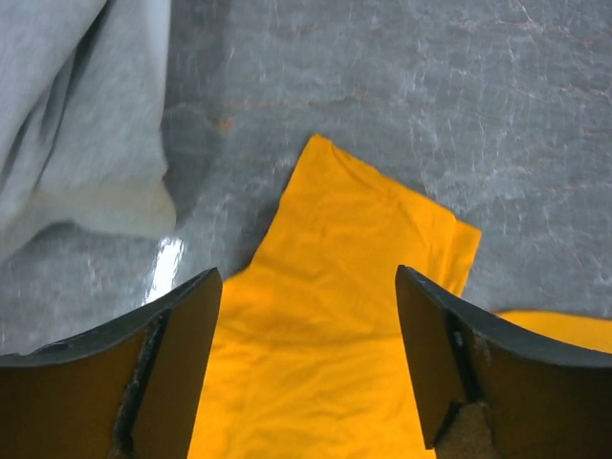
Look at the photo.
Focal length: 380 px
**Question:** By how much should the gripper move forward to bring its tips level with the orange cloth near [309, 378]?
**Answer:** 1.3 cm

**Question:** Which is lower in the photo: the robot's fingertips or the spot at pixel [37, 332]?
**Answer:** the spot at pixel [37, 332]

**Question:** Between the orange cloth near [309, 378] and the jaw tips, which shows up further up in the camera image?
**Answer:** the jaw tips

